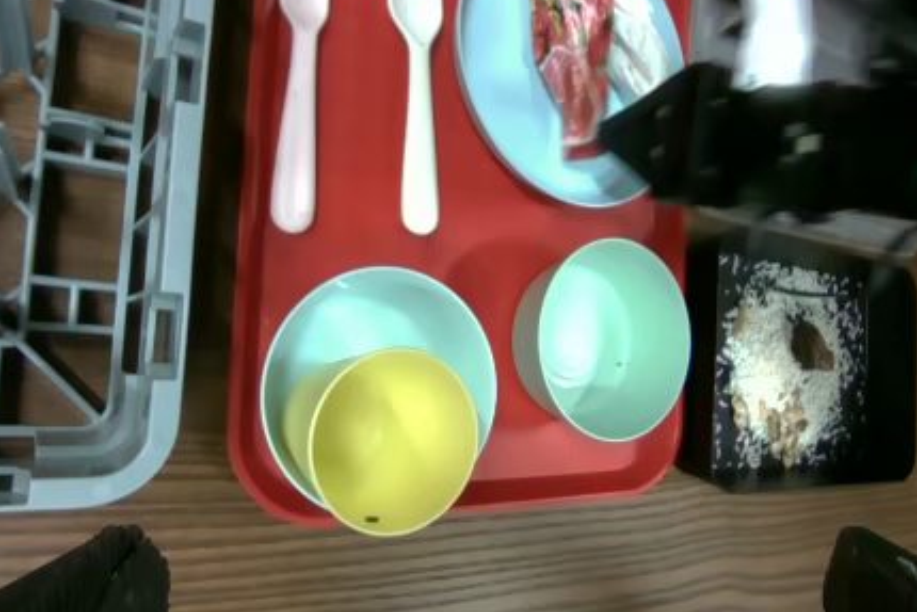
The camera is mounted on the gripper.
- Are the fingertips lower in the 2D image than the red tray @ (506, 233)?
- yes
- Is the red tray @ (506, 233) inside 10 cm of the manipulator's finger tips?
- no
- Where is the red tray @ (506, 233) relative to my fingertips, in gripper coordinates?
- 0.6 cm right, 6.7 cm down, 32.9 cm forward
